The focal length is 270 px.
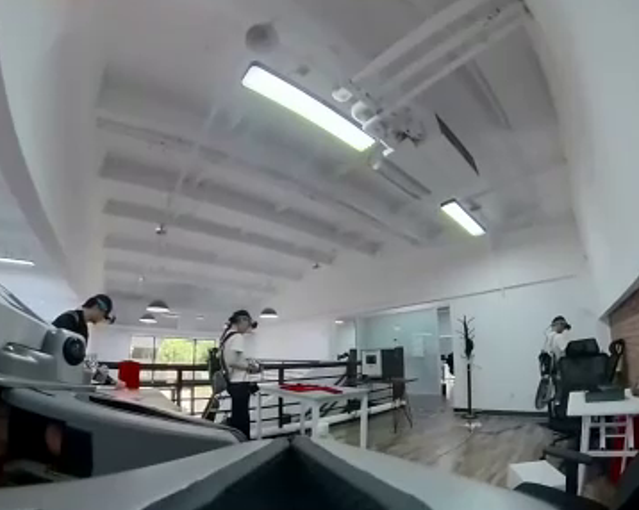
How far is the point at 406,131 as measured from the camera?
2311 mm

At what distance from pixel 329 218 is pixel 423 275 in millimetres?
2270

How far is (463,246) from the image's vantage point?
195.75 inches

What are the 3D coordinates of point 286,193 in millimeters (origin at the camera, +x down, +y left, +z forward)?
(-992, 515, 4309)

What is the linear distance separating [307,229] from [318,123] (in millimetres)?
3107

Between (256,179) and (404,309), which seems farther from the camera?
(404,309)

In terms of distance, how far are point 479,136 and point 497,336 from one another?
3233 mm

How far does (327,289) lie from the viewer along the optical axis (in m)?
6.584

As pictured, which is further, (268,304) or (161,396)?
(268,304)

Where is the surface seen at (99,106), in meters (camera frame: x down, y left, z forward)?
(-1.609, 2.127, 2.103)

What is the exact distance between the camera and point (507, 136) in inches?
101.50

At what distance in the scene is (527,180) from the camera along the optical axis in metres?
3.147

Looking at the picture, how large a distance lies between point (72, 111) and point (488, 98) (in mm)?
3528

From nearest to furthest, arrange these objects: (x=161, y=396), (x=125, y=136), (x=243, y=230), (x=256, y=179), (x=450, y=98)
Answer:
(x=161, y=396) → (x=450, y=98) → (x=125, y=136) → (x=256, y=179) → (x=243, y=230)

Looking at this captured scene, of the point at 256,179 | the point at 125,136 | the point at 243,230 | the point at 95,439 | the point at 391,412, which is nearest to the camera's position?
the point at 95,439

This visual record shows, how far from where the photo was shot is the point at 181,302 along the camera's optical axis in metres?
5.746

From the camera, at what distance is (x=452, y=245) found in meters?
5.160

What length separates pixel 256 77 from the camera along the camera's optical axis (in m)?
1.681

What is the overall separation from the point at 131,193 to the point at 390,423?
5.775 metres

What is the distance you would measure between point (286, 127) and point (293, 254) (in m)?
3.296

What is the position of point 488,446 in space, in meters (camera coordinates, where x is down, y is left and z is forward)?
(2.117, -2.044, 2.389)

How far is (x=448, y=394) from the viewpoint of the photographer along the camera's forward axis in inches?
182.22

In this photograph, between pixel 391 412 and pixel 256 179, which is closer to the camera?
pixel 256 179
